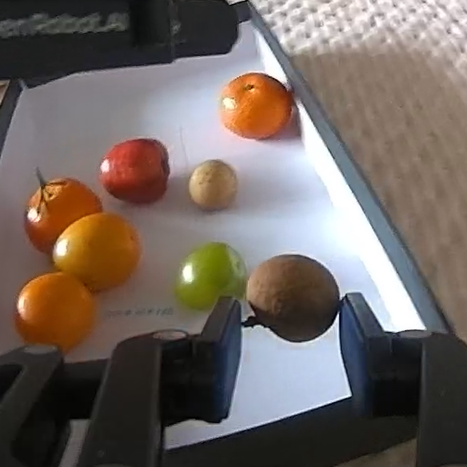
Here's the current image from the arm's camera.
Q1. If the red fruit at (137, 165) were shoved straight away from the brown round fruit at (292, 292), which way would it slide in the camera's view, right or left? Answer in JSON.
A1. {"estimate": "left"}

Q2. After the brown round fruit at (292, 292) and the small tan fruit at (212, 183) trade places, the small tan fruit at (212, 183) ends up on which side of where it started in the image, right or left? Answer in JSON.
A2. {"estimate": "right"}

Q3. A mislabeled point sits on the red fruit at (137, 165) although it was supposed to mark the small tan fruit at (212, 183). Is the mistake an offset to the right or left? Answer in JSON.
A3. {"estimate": "left"}

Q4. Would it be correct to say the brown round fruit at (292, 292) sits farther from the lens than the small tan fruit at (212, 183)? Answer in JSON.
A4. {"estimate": "no"}

